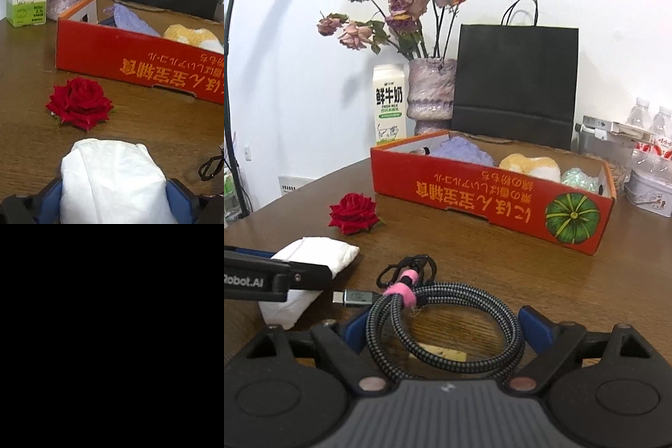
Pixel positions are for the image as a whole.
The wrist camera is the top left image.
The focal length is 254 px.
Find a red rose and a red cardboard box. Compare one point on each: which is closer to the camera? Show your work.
Red rose: at (81, 103), depth: about 22.7 cm
Red cardboard box: at (153, 65), depth: about 30.6 cm
Comparison: 22.7 < 30.6
Closer: red rose
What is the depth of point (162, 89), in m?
0.330
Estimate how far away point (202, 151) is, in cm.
24.3
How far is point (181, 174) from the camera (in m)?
0.213
